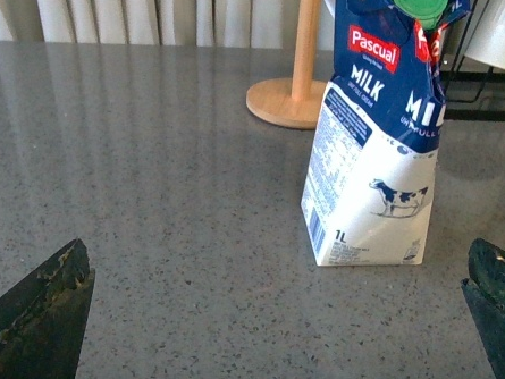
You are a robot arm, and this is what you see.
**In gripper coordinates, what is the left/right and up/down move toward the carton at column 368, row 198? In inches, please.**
You'd move 2.9 inches to the right and 3.6 inches down.

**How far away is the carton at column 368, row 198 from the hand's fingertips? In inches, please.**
7.3 inches from the fingertips.

